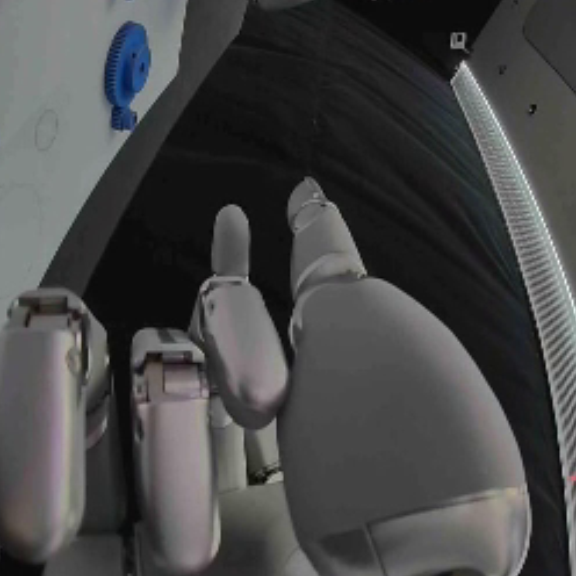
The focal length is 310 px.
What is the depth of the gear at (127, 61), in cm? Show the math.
True span: about 7.7 cm
Edges: (127, 24), (127, 131)
Span in pixels = 131 - 24 = 107 px
Distance = focal length * true span / span in pixels = 310 * 7.7 / 107 = 22.3 cm
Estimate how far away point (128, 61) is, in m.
0.21
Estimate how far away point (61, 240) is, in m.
0.22
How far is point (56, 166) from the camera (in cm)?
18.1
